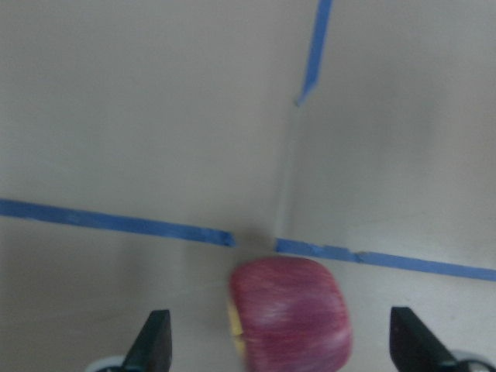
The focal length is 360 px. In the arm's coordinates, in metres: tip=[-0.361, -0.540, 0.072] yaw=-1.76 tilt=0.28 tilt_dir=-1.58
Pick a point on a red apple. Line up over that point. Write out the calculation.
Red apple: pixel (288, 300)
Where the gripper would land: (236, 266)
Offset right in the image ≈ 0.023 m
Offset up in the image ≈ -0.012 m
Image right, in the arm's axes = (cos(yaw), sin(yaw)) = (cos(-1.76), sin(-1.76)) = (-0.188, -0.982)
Image up, in the arm's axes = (-sin(yaw), cos(yaw)) = (0.982, -0.188)
Move = offset right × image right + offset up × image up = 0.023 × (-0.188, -0.982) + (-0.012) × (0.982, -0.188) = (-0.016, -0.020) m
Goal = tip + move = (-0.361, -0.540) + (-0.016, -0.020) = (-0.377, -0.560) m
Distance to move = √((-0.016)² + (-0.020)²) = 0.026 m
Lined up before moving (within 0.02 m)? 0.026 ≥ 0.02, so no
